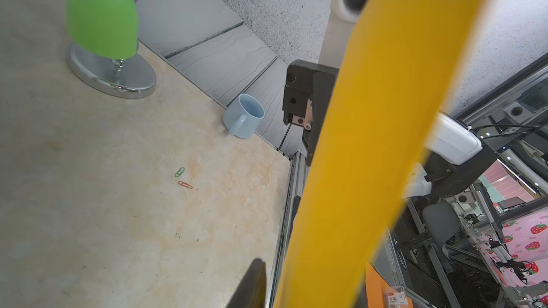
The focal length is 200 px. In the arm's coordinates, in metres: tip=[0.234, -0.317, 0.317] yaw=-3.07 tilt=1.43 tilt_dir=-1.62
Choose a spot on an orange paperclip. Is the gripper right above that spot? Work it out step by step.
Orange paperclip: pixel (185, 184)
Spot straight below the gripper: below the image
Gap right in the image ≈ -0.033 m
Gap up in the image ≈ 0.242 m
Image right, in the arm's axes = (cos(yaw), sin(yaw)) = (cos(-3.07), sin(-3.07)) = (-0.997, -0.072)
Image up, in the arm's axes = (-sin(yaw), cos(yaw)) = (0.072, -0.997)
Move = gap right · image right + gap up · image up = -0.033 · (-0.997, -0.072) + 0.242 · (0.072, -0.997) = (0.050, -0.239) m
Target = tip + move = (0.234, -0.317) + (0.050, -0.239) = (0.284, -0.556) m
Length of the move = √(0.050² + (-0.239)²) = 0.244 m
Lined up (within 0.02 m)? 0.244 ≥ 0.02, so no
